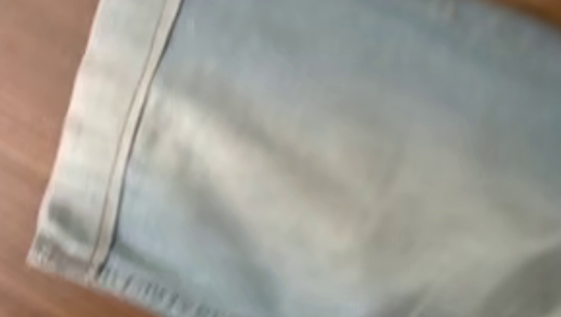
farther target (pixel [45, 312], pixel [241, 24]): Pixel [45, 312].
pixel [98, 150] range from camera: 31.9 cm.
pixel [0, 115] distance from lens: 31.6 cm.
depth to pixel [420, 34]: 29.8 cm.
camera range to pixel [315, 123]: 31.2 cm.
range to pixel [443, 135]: 31.2 cm.
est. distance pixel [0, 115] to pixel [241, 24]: 12.5 cm.
